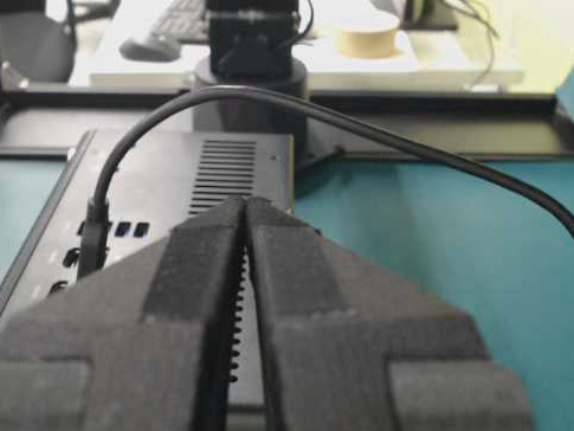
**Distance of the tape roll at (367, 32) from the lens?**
42.5 in

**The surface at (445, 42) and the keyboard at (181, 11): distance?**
16.8 in

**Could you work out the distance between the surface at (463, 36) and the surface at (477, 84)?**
6.1 in

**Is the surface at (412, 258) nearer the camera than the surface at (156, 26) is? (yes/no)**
Yes

